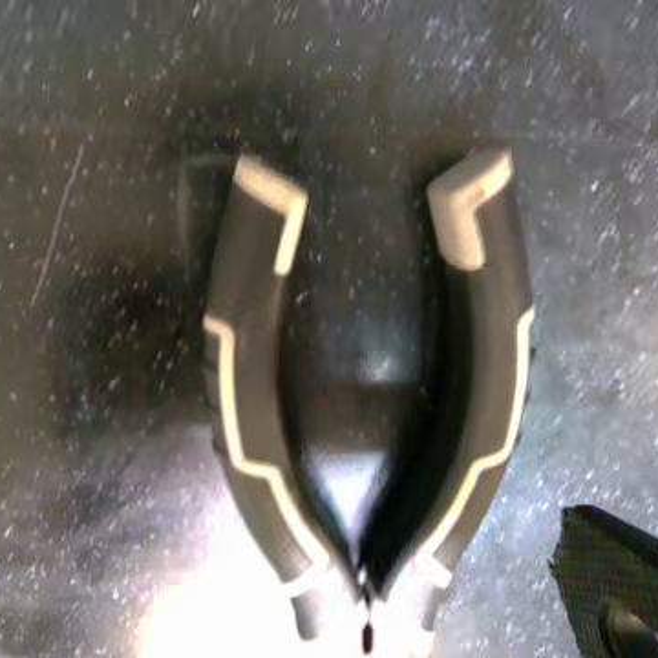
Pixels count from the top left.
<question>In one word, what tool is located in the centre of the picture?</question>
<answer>Pliers</answer>
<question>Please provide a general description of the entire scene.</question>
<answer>A hand tool with two curved, dark grips trimmed in a pale colour lies open on a dark, speckled surface. A bright glare reflects off the surface near the bottom of the picture. A dark object with a textured surface is partly visible at the lower right edge.</answer>
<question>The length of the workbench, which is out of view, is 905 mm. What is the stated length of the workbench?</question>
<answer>The stated length of the workbench is 905 mm.</answer>
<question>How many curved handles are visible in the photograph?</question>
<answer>There are two curved handles visible.</answer>
<question>fingers to the spread handles seen at (258, 395) how far
Report lengths in cm. Just the number.</question>
<answer>2.5</answer>
